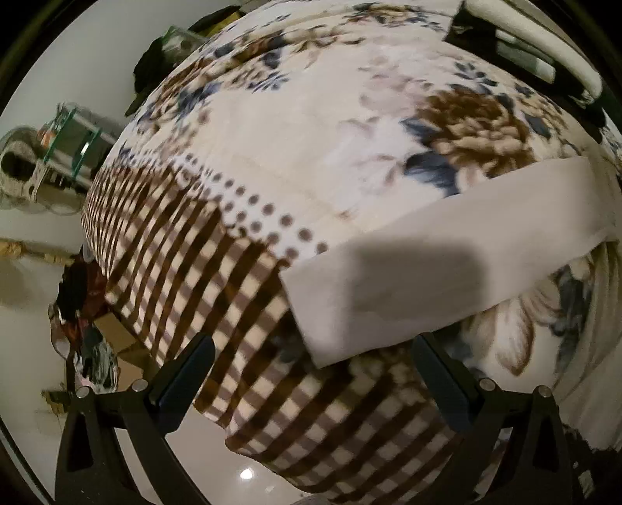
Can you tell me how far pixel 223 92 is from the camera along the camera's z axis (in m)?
0.258

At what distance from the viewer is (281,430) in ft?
0.478

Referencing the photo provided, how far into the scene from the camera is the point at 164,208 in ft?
0.763

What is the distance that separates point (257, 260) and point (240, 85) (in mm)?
258

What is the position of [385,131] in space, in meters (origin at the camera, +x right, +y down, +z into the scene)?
(0.065, -0.116, 0.182)

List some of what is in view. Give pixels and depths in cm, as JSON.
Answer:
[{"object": "white garment", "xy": [408, 288], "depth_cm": 14.6}, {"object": "blanket", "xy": [241, 295], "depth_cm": 18.1}]

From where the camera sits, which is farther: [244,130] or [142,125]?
[142,125]

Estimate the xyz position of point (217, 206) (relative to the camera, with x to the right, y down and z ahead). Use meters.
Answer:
(-0.089, -0.053, 0.207)

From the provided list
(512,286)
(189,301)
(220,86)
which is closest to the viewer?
(512,286)

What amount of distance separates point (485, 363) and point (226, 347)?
0.199m

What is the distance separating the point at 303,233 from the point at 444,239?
103 mm

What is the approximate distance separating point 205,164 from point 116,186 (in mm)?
239

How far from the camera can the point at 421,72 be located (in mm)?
191

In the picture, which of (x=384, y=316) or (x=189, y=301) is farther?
(x=189, y=301)

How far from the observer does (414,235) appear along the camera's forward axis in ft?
0.499

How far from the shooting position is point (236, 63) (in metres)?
0.276

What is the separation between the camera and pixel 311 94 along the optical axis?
0.213 meters

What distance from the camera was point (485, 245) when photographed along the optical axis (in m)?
0.138
